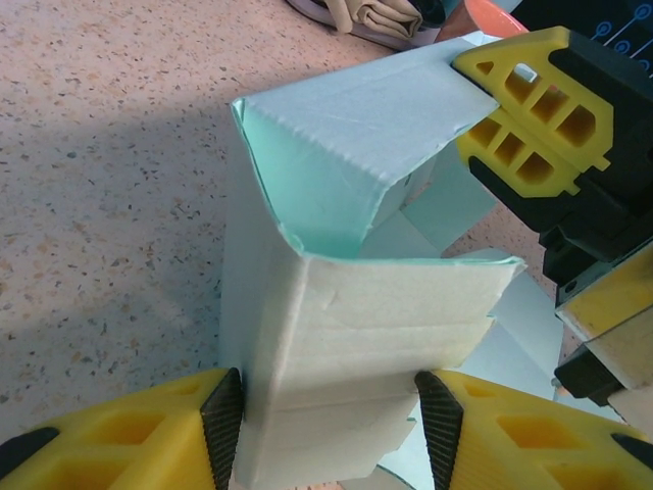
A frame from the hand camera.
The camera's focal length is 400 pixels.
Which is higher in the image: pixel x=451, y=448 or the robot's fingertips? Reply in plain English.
The robot's fingertips are higher in the image.
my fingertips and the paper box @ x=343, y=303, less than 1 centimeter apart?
no
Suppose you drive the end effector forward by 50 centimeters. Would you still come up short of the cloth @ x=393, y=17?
no
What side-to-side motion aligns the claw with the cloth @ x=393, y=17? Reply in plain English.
The side-to-side move that centers the gripper on the cloth @ x=393, y=17 is 4.9 centimeters to the right.
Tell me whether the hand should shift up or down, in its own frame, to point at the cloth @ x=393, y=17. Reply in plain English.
For pointing at the cloth @ x=393, y=17, the required vertical shift in the gripper's frame is up.
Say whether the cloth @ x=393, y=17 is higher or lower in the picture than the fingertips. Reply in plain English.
In the picture, the cloth @ x=393, y=17 appears higher than the fingertips.
